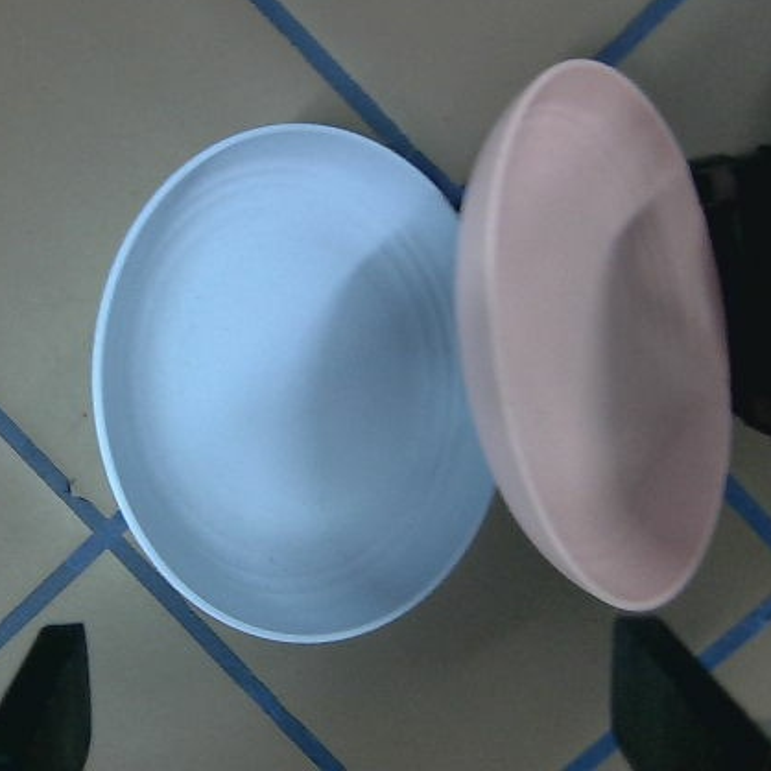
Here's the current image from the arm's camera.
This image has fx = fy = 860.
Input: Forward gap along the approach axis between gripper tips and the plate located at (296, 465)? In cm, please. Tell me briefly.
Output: 21.2 cm ahead.
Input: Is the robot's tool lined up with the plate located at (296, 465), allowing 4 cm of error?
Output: yes
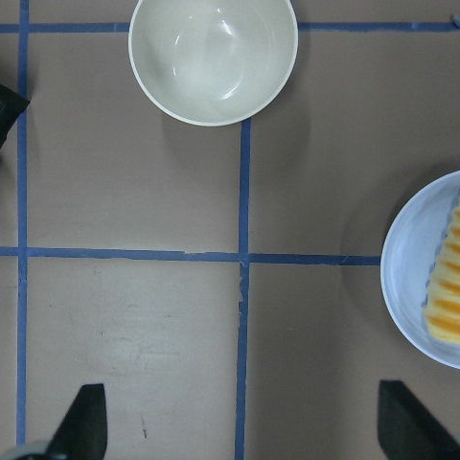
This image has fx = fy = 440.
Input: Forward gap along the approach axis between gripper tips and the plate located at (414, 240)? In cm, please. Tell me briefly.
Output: 30.1 cm ahead.
